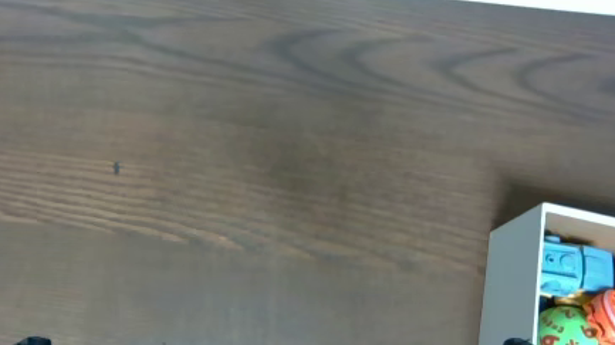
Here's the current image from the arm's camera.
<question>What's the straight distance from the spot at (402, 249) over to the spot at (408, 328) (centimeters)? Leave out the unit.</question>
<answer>8.0</answer>
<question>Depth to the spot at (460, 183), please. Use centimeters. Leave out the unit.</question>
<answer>52.2</answer>
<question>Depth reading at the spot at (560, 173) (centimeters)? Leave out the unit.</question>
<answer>53.6</answer>
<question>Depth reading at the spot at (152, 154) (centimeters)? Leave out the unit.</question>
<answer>50.6</answer>
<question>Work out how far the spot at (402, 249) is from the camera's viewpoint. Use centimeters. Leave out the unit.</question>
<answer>48.9</answer>
